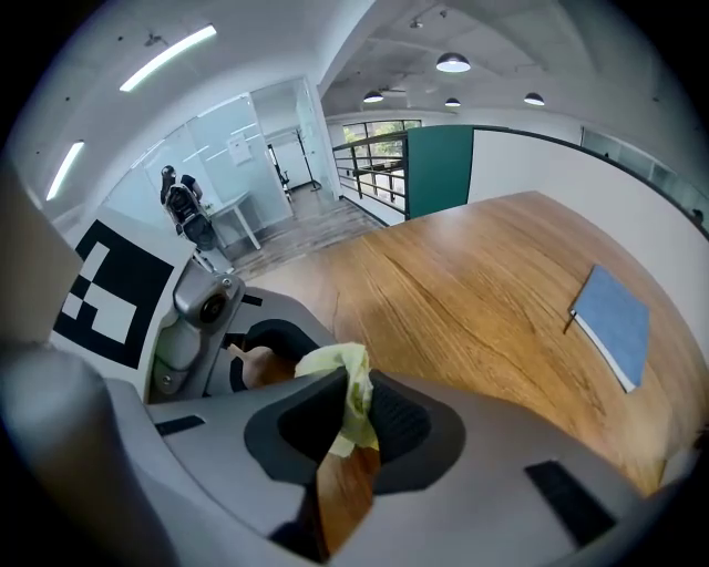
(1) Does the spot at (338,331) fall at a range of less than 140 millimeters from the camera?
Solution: Nope
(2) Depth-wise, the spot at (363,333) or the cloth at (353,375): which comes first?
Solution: Going with the cloth at (353,375).
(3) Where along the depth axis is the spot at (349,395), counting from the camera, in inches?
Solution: Roughly 3.8 inches.
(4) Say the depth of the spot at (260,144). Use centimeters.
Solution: Estimated at 209.6 centimeters.
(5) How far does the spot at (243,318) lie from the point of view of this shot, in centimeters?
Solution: I'd say 10.0 centimeters.
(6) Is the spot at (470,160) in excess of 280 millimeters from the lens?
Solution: Yep
